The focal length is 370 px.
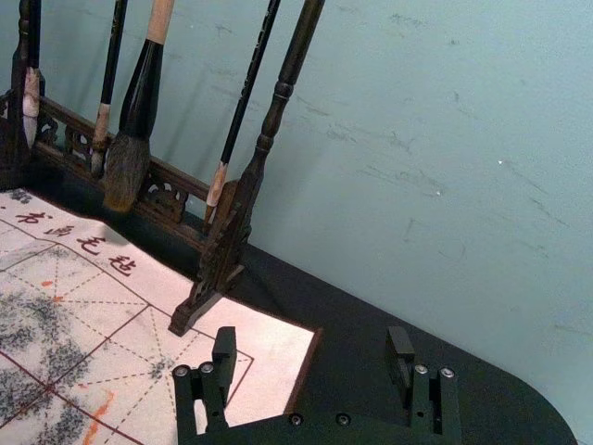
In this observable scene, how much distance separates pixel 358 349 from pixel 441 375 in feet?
0.73

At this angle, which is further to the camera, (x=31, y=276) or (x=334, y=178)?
(x=334, y=178)

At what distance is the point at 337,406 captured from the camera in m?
0.28

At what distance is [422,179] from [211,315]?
245 millimetres

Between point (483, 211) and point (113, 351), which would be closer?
point (113, 351)

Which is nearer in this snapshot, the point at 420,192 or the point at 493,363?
the point at 420,192

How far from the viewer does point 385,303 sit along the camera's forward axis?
0.42 metres

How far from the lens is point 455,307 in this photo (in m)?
0.40

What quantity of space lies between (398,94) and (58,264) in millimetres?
343

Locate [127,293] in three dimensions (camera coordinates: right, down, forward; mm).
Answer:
(-141, 60, 307)

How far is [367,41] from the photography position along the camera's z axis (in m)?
0.35

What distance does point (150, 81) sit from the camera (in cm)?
26.9

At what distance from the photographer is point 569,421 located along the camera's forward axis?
15.84 inches

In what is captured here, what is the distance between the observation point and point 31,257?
0.983 ft

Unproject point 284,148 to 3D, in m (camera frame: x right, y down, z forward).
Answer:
(-0.010, -0.081, 0.402)

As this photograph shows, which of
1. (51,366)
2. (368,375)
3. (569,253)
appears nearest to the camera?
(51,366)

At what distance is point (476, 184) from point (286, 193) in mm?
198

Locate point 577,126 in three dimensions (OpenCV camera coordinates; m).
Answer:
(0.254, -0.086, 0.323)

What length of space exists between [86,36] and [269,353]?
0.42 m

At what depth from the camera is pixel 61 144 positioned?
0.42m

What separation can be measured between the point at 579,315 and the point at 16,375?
19.18 inches

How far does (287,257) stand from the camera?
43.8 cm

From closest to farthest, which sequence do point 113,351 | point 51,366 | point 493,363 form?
point 51,366
point 113,351
point 493,363
